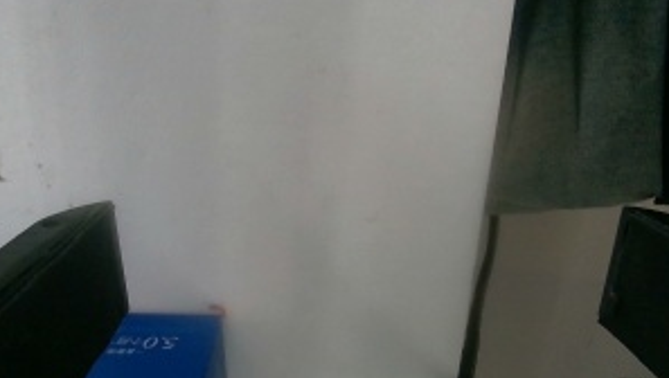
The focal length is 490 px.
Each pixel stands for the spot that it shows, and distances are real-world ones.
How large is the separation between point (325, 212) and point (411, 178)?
4.8 cm

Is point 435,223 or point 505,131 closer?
point 435,223

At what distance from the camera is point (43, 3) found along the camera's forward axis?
0.721 ft

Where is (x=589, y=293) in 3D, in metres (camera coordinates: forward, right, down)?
(1.034, 0.531, 0.219)

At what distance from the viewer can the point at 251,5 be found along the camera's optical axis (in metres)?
0.227

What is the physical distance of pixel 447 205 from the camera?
0.867 ft

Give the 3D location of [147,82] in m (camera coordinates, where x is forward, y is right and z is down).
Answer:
(0.234, -0.090, -0.052)

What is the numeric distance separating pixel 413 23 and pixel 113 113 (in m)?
0.151

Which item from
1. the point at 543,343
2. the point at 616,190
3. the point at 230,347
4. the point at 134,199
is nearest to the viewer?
the point at 134,199

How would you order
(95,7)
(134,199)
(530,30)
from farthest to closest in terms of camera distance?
(530,30)
(134,199)
(95,7)

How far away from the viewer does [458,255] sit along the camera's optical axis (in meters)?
0.274

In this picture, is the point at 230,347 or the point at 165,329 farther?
the point at 230,347

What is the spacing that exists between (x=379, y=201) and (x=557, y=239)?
0.839 metres

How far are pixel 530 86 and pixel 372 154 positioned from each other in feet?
0.727

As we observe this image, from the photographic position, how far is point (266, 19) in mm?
229

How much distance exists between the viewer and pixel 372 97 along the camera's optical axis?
9.60 inches

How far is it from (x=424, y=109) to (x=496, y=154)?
22.2 centimetres

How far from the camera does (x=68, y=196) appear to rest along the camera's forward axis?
9.80 inches

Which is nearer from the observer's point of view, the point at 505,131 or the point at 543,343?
the point at 505,131

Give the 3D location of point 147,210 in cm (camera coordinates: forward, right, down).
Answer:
(25.4, -9.9, 1.1)

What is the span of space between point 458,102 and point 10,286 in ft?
0.723

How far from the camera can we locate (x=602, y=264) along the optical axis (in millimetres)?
1014

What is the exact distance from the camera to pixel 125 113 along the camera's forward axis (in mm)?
238
